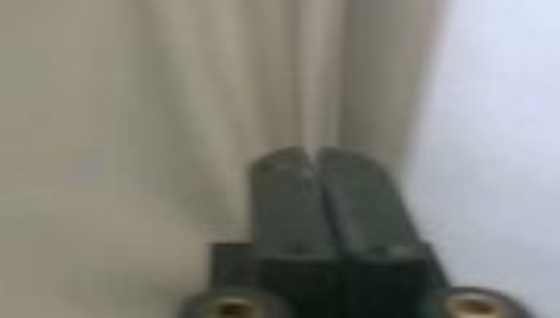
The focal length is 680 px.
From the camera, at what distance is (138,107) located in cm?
17.5

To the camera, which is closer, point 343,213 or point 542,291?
point 343,213

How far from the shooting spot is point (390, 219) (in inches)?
3.54

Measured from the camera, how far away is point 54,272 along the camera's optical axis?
156mm

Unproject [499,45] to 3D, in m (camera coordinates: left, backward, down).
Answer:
(-0.057, -0.180, -0.029)

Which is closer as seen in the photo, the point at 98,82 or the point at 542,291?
the point at 542,291

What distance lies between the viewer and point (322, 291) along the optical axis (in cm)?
8.1

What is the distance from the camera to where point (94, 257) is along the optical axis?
155 millimetres

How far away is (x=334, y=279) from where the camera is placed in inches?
3.19

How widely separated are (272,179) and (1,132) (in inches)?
4.25

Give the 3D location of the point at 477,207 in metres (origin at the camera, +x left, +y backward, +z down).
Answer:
(-0.044, -0.150, 0.011)

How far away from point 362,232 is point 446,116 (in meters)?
0.088

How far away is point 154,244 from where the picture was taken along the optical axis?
0.495 feet

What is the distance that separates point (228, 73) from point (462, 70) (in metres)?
0.059

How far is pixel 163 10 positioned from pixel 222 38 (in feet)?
0.073

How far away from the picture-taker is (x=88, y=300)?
0.149 metres

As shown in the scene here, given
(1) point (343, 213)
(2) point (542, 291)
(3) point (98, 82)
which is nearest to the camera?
(1) point (343, 213)

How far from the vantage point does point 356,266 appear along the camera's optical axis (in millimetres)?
80

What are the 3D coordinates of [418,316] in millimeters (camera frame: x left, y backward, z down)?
(-15, -73, 17)

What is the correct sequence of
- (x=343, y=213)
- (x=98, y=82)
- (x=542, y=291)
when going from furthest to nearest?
(x=98, y=82) > (x=542, y=291) > (x=343, y=213)

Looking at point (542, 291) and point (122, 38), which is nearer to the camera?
point (542, 291)
